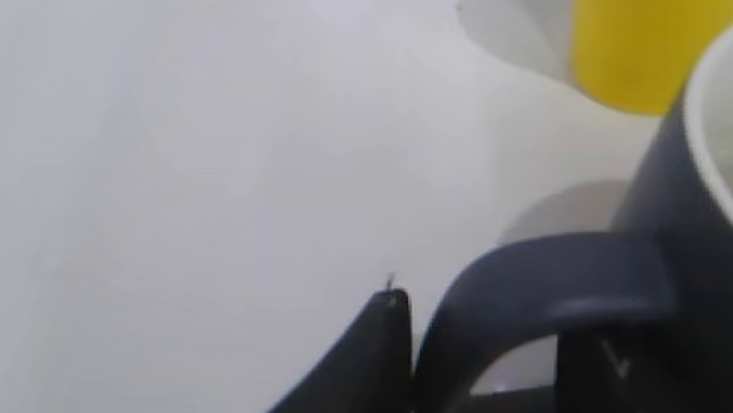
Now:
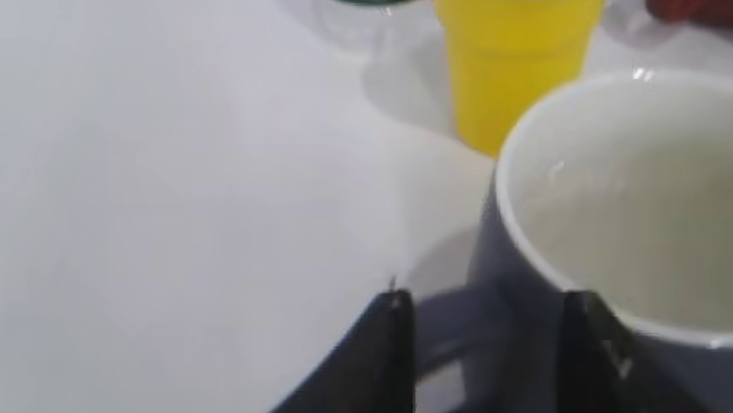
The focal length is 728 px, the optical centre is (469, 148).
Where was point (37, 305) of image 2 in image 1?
[69, 249]
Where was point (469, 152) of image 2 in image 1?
[589, 104]
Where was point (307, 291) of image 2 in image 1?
[395, 260]
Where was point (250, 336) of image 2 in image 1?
[323, 311]
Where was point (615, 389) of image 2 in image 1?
on the gripper
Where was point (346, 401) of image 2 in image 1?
on the gripper
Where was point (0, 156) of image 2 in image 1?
[38, 69]
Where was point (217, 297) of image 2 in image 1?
[284, 258]
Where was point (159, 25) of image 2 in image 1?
out of view
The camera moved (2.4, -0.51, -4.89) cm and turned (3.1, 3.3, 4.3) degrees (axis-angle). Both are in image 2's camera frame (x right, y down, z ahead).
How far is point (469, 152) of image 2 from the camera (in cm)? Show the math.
In image 1: (589, 104)
Lens distortion: small
With the camera's turn undone = (589, 104) rotated by (-3.1, -3.3, -4.3) degrees = (544, 136)
Shift in x = 544 - 469 = 75 px
Pixels from centre = 544 - 469 = 75 px
Depth = (focal length * move right - pixels from centre * move ahead) / shift = (728 * 2.4 - 75 * (-4.89)) / 75 = (1747.2 - (-366.75)) / 75 = 2113.95 / 75 = 28.2 cm
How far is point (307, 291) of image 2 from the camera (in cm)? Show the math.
In image 1: (395, 260)
Lens distortion: small
With the camera's turn undone = (395, 260) rotated by (-3.1, -3.3, -4.3) degrees = (362, 309)
Shift in x = 362 - 307 = 55 px
Pixels from centre = 362 - 469 = -107 px
Depth = (focal length * move right - pixels from centre * move ahead) / shift = (728 * 2.4 - (-107) * (-4.89)) / 55 = (1747.2 - 523.23) / 55 = 1223.97 / 55 = 22.3 cm
